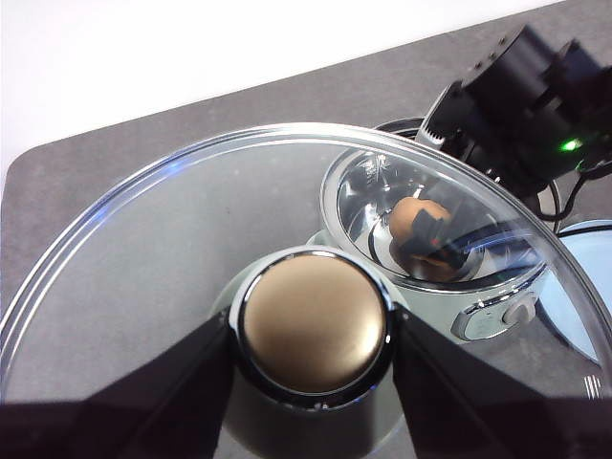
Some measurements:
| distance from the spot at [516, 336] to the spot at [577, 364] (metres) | 0.063 |
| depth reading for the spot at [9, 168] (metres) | 0.781 |
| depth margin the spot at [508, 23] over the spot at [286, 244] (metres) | 0.266 |
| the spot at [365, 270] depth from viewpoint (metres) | 0.115 |
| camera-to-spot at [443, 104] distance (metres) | 0.342 |
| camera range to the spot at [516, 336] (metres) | 0.488 |
